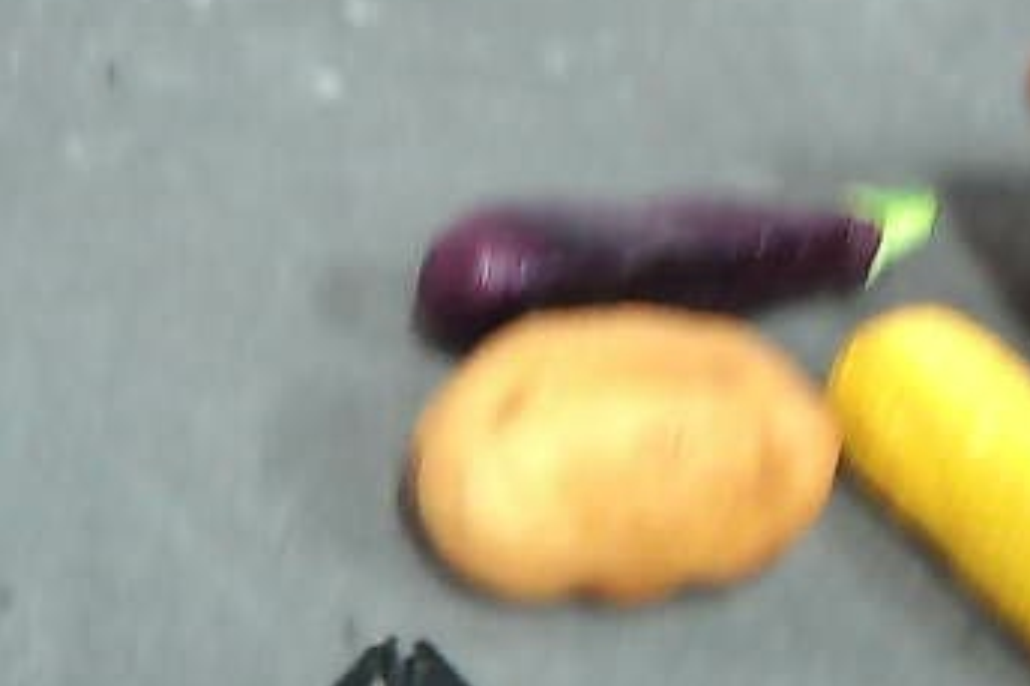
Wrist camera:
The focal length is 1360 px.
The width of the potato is 65 millimetres.
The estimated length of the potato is 92 millimetres.
